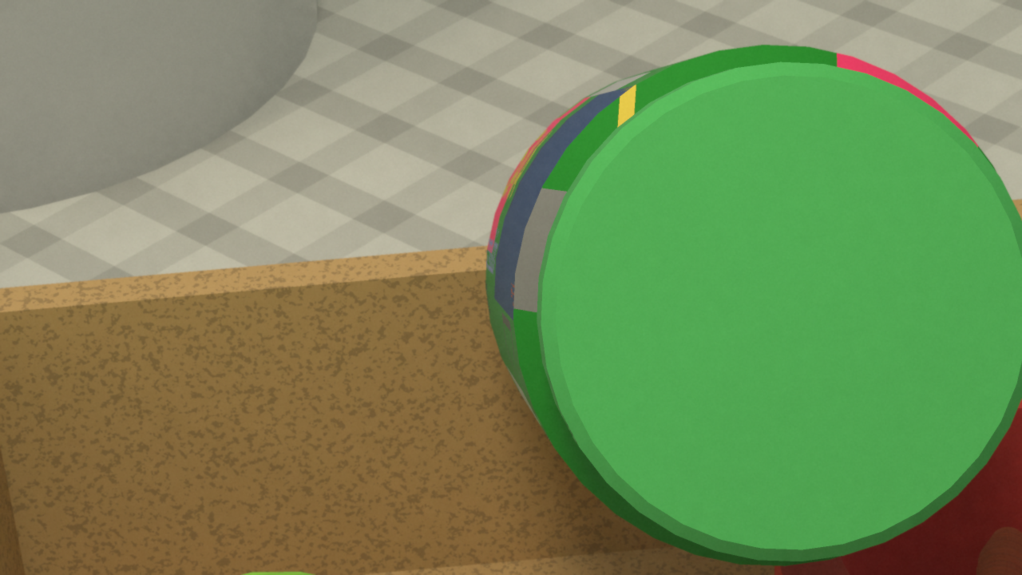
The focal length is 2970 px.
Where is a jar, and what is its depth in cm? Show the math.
Position in the image: (762, 302)
Edge pixels: (753, 45), (753, 564)
Apparent size = 564 − 45 = 519 px
Physical size ≈ 7.8 cm
Depth = focal length × physical size / apparent size = 2970 × 7.8 / 519 = 44.6 cm
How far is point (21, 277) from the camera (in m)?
0.725
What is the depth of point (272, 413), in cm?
59.1
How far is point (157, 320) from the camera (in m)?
0.578
